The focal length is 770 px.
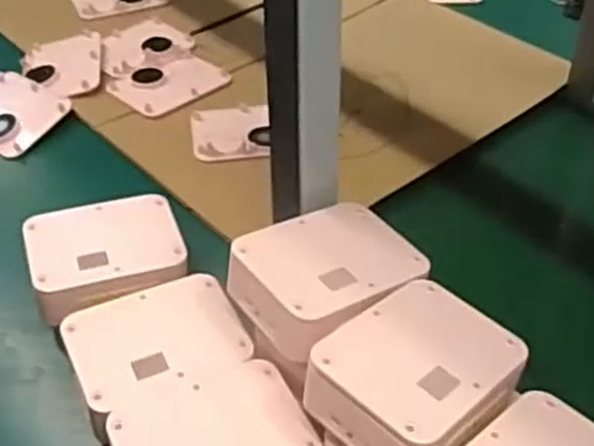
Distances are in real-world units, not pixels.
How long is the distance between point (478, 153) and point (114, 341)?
45.1cm

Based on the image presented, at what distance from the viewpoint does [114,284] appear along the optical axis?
2.107 ft

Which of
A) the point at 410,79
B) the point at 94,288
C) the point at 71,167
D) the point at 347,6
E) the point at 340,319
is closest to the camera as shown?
the point at 340,319

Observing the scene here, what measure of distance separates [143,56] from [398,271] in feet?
1.763

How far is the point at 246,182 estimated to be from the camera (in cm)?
77.5

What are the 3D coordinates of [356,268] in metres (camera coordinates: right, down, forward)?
(0.043, 0.033, 0.557)

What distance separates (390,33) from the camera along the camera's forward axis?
98.0 cm

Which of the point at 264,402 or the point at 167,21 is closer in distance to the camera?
the point at 264,402

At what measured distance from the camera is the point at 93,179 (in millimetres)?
821

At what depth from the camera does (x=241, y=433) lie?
0.530 meters

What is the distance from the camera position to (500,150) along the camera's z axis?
2.756 ft

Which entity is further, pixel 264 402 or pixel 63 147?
pixel 63 147

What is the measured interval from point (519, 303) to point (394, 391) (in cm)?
31.3

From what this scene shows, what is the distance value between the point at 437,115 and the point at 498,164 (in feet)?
0.319

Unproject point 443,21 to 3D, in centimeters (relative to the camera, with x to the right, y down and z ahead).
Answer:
(18.8, -25.8, 98.4)

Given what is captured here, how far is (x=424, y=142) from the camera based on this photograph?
83.2cm

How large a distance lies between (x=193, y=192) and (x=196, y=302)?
19.3 cm

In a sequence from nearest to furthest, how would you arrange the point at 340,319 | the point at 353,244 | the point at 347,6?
the point at 340,319 < the point at 353,244 < the point at 347,6

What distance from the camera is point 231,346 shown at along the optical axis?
58.8 centimetres

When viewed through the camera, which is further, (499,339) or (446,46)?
(446,46)

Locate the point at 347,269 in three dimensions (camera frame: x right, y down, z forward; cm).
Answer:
(3.6, 3.4, 55.5)

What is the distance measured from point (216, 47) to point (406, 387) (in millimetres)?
623

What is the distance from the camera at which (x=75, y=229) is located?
2.224ft
